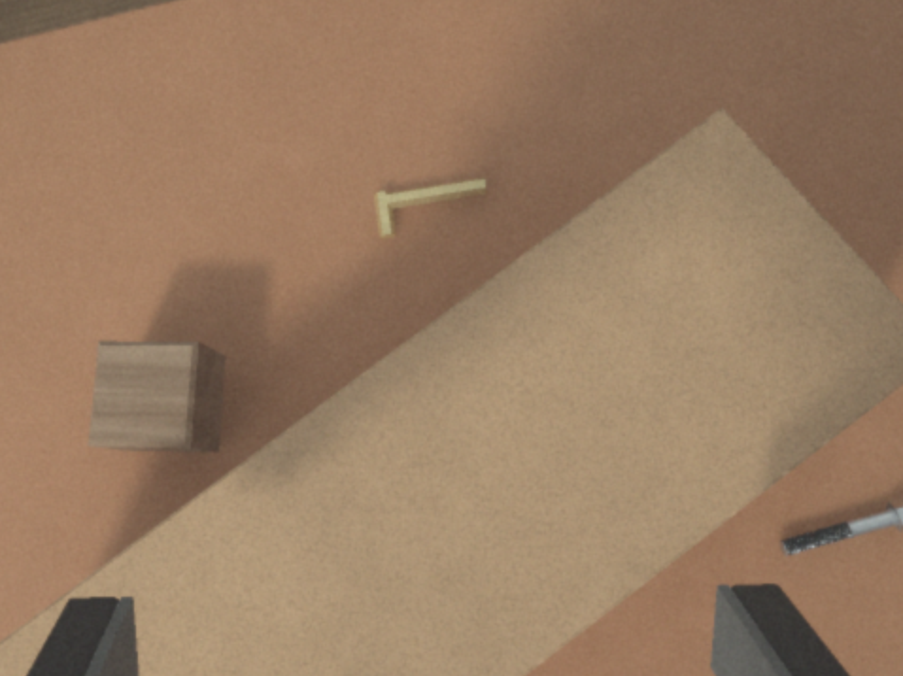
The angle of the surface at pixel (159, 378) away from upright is 90°.
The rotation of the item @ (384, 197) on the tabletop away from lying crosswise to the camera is 8°.
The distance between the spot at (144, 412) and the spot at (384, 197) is 102 mm.
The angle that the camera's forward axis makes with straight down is 10°.
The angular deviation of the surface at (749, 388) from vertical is 90°.
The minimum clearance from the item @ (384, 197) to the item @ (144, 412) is 64 mm.
